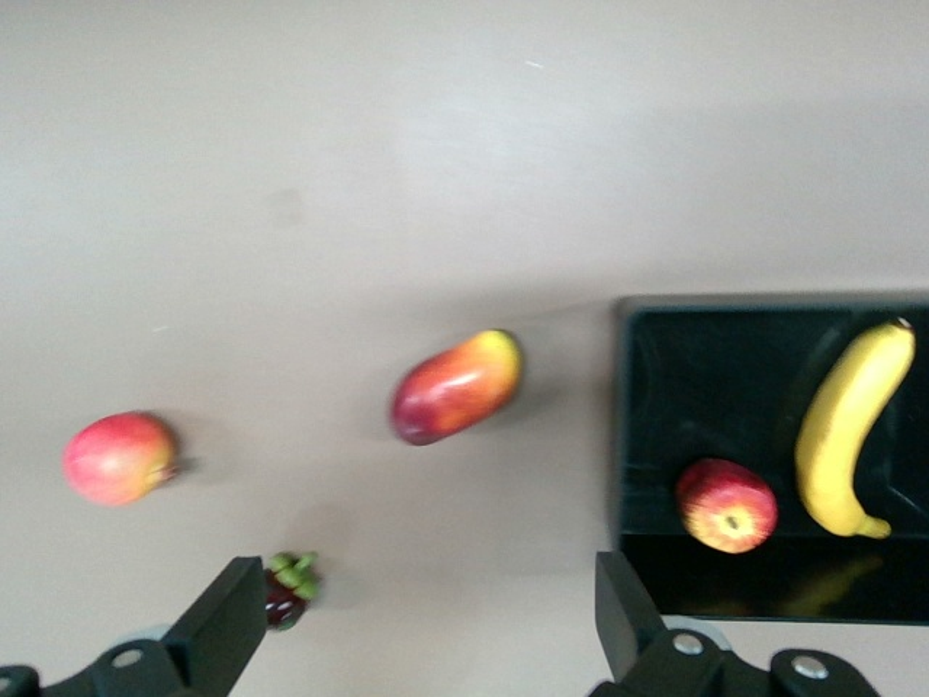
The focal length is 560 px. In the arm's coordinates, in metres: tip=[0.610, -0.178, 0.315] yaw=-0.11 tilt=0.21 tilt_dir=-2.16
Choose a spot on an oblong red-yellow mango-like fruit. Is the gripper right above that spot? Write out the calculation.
Oblong red-yellow mango-like fruit: pixel (459, 385)
Where the gripper would land: (490, 332)
Error right in the picture ≈ -0.023 m
Error up in the picture ≈ -0.037 m
Picture right, in the arm's axes = (cos(yaw), sin(yaw)) = (cos(-0.11), sin(-0.11)) = (0.994, -0.110)
Picture up, in the arm's axes = (-sin(yaw), cos(yaw)) = (0.110, 0.994)
Move = error right * picture right + error up * picture up = -0.023 * (0.994, -0.110) + (-0.037) * (0.110, 0.994) = (-0.027, -0.034) m
New position = tip + move = (0.610, -0.178) + (-0.027, -0.034) = (0.583, -0.212) m
Distance to move = sqrt((-0.027)^2 + (-0.034)^2) = 0.043 m
Lined up (within 0.02 m)? 0.043 >= 0.02, so no
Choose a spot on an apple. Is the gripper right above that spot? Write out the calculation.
Apple: pixel (727, 507)
Where the gripper would land: (490, 332)
Error right in the picture ≈ 0.185 m
Error up in the picture ≈ -0.132 m
Picture right, in the arm's axes = (cos(yaw), sin(yaw)) = (cos(-0.11), sin(-0.11)) = (0.994, -0.110)
Picture up, in the arm's axes = (-sin(yaw), cos(yaw)) = (0.110, 0.994)
Move = error right * picture right + error up * picture up = 0.185 * (0.994, -0.110) + (-0.132) * (0.110, 0.994) = (0.169, -0.152) m
New position = tip + move = (0.610, -0.178) + (0.169, -0.152) = (0.779, -0.330) m
Distance to move = sqrt(0.169^2 + (-0.152)^2) = 0.227 m
Lined up (within 0.02 m)? 0.227 >= 0.02, so no
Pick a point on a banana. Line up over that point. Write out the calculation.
Banana: pixel (865, 376)
Where the gripper would land: (490, 332)
Error right in the picture ≈ 0.289 m
Error up in the picture ≈ -0.035 m
Picture right, in the arm's axes = (cos(yaw), sin(yaw)) = (cos(-0.11), sin(-0.11)) = (0.994, -0.110)
Picture up, in the arm's axes = (-sin(yaw), cos(yaw)) = (0.110, 0.994)
Move = error right * picture right + error up * picture up = 0.289 * (0.994, -0.110) + (-0.035) * (0.110, 0.994) = (0.283, -0.067) m
New position = tip + move = (0.610, -0.178) + (0.283, -0.067) = (0.893, -0.245) m
Distance to move = sqrt(0.283^2 + (-0.067)^2) = 0.291 m
Already lined up (within 0.02 m)? 0.291 >= 0.02, so no
